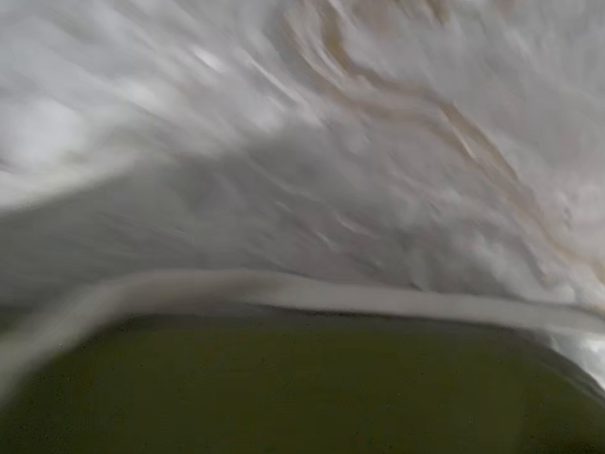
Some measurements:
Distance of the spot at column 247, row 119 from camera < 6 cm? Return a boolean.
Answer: False
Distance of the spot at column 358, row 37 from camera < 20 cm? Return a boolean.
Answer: True
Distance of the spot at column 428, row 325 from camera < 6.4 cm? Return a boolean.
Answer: False
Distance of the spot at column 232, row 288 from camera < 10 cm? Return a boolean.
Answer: False
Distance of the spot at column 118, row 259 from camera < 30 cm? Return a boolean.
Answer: True
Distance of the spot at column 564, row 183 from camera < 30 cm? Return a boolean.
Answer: True
